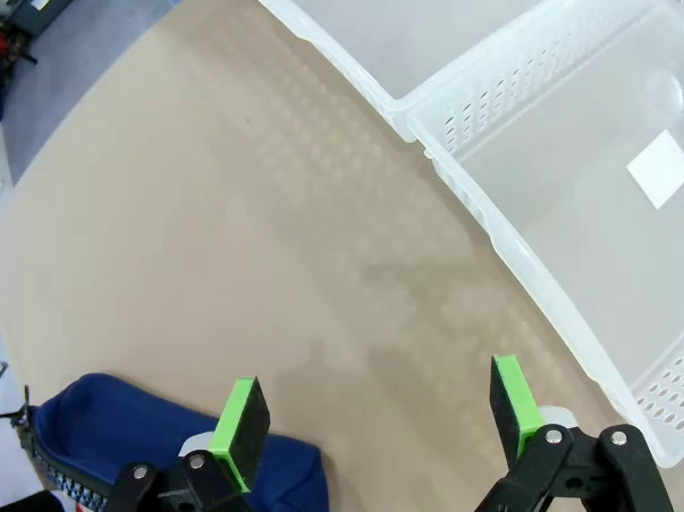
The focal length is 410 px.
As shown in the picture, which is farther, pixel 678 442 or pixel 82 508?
pixel 82 508

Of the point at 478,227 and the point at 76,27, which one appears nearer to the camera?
the point at 478,227

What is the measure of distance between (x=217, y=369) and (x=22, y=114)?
2.392 meters

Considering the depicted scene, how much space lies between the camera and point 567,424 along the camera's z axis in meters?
0.089

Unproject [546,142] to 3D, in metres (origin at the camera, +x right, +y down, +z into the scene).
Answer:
(0.128, -0.072, 0.232)

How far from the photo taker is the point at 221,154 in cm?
28.1

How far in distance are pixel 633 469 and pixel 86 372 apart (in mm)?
363

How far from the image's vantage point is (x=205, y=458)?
0.094 meters

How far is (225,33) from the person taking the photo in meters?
0.295

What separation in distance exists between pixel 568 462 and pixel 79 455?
26.5 centimetres

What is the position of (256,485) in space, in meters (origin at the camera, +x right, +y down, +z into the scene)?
(-0.048, 0.129, 0.204)

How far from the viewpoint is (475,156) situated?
0.788ft

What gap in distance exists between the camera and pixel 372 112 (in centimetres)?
25.9

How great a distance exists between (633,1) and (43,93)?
242.4 centimetres

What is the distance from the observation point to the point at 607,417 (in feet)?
0.672

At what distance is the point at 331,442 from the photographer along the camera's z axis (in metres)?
0.242

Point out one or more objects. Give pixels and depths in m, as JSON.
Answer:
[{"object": "navy pouch", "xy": [129, 429], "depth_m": 0.234}]

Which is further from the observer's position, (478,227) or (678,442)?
(478,227)
